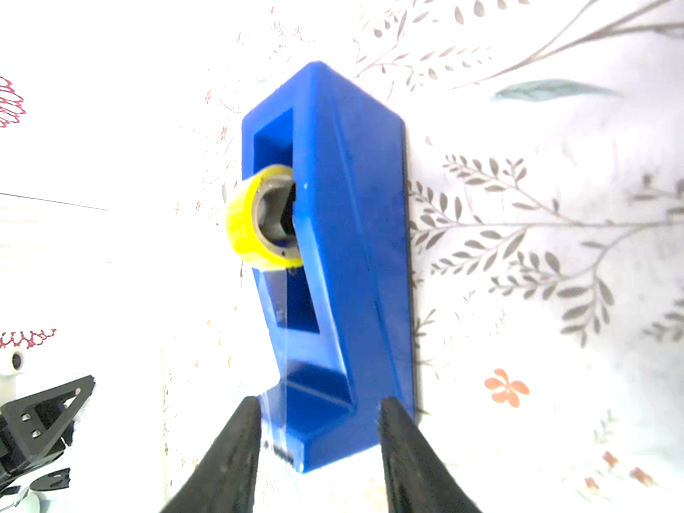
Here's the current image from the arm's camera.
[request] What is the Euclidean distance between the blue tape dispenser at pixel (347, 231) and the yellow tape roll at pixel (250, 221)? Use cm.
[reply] The distance is about 3.8cm.
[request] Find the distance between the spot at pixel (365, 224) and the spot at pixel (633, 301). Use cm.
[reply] Somewhere around 9.0cm.
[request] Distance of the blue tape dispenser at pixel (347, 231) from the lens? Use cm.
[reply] Maybe 11.4cm.
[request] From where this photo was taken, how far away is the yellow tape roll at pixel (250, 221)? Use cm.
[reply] Roughly 10.9cm.
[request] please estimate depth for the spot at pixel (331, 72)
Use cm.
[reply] Depth: 11.1cm.
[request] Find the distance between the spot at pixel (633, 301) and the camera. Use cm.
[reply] 10.0cm from the camera.
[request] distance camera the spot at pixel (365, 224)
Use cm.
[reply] Looks like 12.0cm.
